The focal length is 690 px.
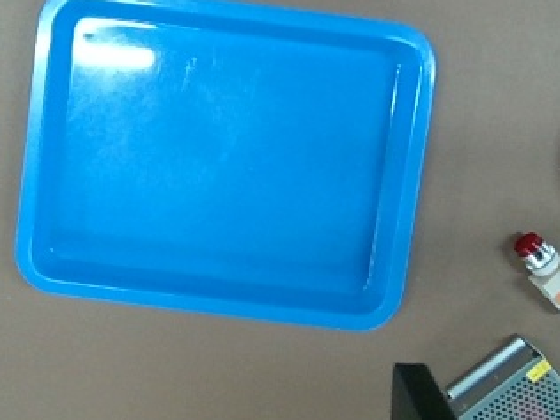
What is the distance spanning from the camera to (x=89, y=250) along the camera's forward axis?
60.8 centimetres

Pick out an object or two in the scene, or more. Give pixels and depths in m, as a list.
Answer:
- blue tray (218, 171): 0.606 m

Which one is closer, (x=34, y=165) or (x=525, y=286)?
(x=34, y=165)

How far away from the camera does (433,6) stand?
599 millimetres

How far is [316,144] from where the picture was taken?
610mm

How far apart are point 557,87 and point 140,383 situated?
0.460 metres

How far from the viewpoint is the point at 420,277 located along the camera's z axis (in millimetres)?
642

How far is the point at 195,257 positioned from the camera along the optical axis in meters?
0.618

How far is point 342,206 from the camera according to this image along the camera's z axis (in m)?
0.623

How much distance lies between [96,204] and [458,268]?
1.085 feet

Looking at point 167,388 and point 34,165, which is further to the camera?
point 167,388

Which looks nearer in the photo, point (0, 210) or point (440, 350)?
point (0, 210)

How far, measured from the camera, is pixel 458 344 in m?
0.657

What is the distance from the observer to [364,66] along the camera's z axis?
601mm

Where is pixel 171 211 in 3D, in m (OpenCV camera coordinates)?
(-0.097, 0.001, 0.609)

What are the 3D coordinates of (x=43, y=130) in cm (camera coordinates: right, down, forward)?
(-20.0, -6.7, 56.5)

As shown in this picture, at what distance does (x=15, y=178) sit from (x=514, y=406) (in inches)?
18.94

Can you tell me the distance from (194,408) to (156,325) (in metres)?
0.086
